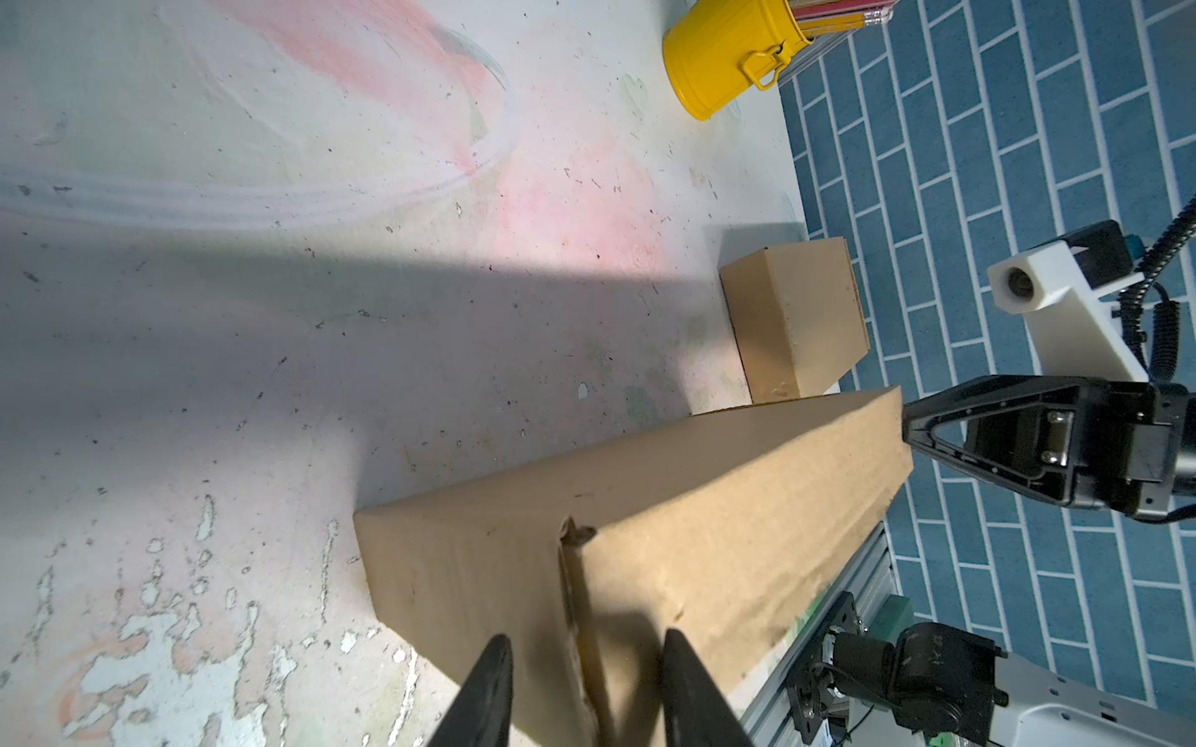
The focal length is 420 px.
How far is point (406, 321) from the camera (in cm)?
23.2
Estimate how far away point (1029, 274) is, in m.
0.251
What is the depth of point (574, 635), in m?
0.087
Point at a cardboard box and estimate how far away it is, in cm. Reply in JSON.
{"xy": [695, 525], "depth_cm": 10.8}
